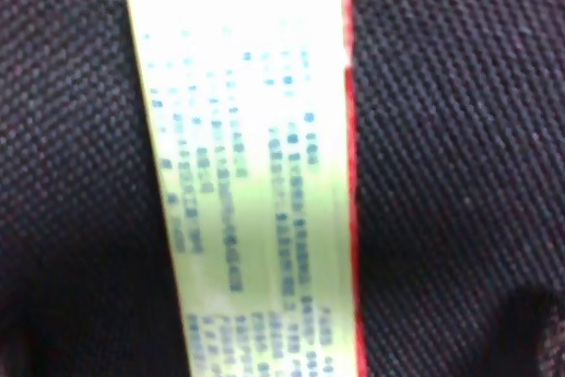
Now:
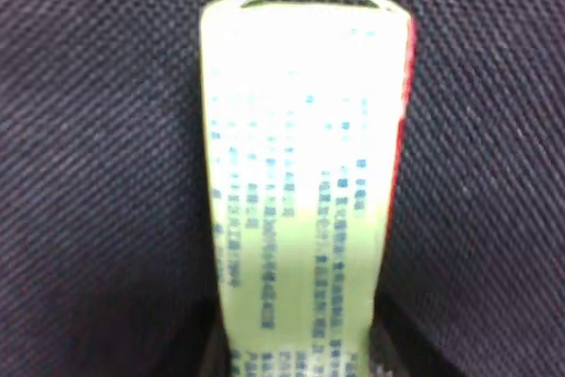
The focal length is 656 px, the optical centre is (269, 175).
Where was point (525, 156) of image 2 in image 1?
[538, 167]
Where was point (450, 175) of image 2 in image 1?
[451, 182]
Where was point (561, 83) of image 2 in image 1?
out of view
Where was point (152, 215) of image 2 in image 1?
[95, 205]
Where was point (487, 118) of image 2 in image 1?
[500, 119]
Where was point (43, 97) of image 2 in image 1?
out of view
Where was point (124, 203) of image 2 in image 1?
[61, 188]
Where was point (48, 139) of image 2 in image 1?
out of view
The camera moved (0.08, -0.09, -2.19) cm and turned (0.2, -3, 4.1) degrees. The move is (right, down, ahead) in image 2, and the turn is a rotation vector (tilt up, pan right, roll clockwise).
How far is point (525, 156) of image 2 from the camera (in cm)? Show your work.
Match in image 1: (538, 167)
Lens distortion: small
Corrected for the turn = (538, 167) rotated by (-0.2, 3, -4.1) degrees = (578, 148)
Shift in x = 578 - 525 = 53 px
Pixels from centre = 578 - 269 = 309 px
Depth = (focal length * move right - pixels from centre * move ahead) / shift = (656 * 0.08 - 309 * (-2.19)) / 53 = (52.48 - (-676.71)) / 53 = 729.19 / 53 = 13.8 cm
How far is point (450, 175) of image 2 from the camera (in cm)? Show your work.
Match in image 1: (451, 182)
Lens distortion: small
Corrected for the turn = (451, 182) rotated by (-0.2, 3, -4.1) degrees = (489, 170)
Shift in x = 489 - 450 = 39 px
Pixels from centre = 489 - 269 = 220 px
Depth = (focal length * move right - pixels from centre * move ahead) / shift = (656 * 0.08 - 220 * (-2.19)) / 39 = (52.48 - (-481.8)) / 39 = 534.28 / 39 = 13.7 cm
